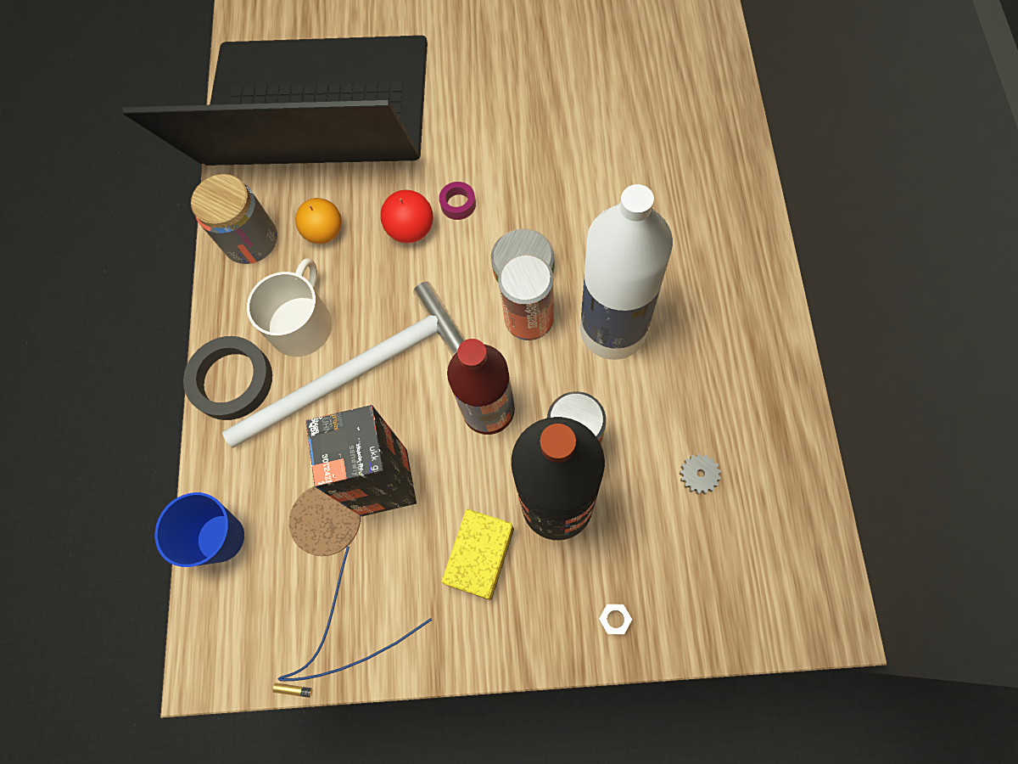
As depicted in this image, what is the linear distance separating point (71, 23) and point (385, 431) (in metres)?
2.006

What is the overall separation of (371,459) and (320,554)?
22.8 cm

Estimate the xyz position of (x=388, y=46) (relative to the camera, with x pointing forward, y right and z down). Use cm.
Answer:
(115.7, -18.5, -51.7)

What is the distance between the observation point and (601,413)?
2.732 ft

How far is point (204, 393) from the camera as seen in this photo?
997mm

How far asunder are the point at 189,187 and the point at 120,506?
0.815m

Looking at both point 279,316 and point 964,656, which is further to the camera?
point 279,316

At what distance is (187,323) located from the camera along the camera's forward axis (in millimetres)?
1791

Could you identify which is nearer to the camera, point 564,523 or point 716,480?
point 564,523

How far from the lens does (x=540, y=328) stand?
96.4cm

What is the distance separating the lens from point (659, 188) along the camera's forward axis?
3.483 feet

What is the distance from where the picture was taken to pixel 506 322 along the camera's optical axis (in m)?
0.973

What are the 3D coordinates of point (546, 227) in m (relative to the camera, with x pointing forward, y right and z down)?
(1.051, 0.053, -0.215)

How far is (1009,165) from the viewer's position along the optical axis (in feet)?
1.846

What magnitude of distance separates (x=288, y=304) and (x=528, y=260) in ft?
1.165

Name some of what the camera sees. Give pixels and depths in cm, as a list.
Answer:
- bottle (623, 274): 76.0 cm
- box (360, 461): 75.7 cm

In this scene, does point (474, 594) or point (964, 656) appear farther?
point (474, 594)

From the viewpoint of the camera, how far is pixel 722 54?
113.0cm
